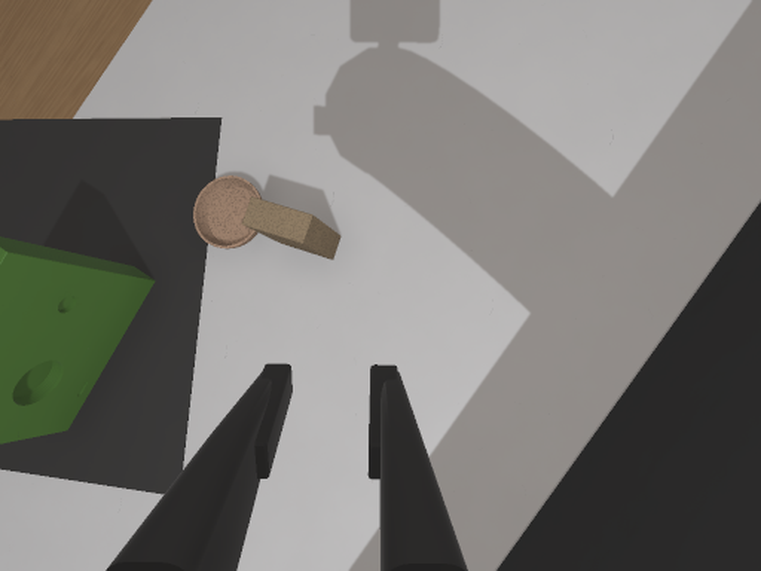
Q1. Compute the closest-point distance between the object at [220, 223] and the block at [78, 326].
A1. 7.7 cm.

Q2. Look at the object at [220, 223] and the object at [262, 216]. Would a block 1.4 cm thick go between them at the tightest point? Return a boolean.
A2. True

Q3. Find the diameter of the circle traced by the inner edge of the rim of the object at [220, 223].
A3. 7.2 cm.

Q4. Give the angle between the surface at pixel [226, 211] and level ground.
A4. 0°.

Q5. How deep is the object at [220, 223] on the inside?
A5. 1.7 cm.

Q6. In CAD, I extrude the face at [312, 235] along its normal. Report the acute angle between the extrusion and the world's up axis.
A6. 89°.

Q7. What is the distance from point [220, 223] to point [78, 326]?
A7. 17.0 cm.

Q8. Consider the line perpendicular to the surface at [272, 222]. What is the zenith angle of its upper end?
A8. 0°.

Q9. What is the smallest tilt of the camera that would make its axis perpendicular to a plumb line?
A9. 77°.

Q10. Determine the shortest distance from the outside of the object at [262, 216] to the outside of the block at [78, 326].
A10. 14.9 cm.

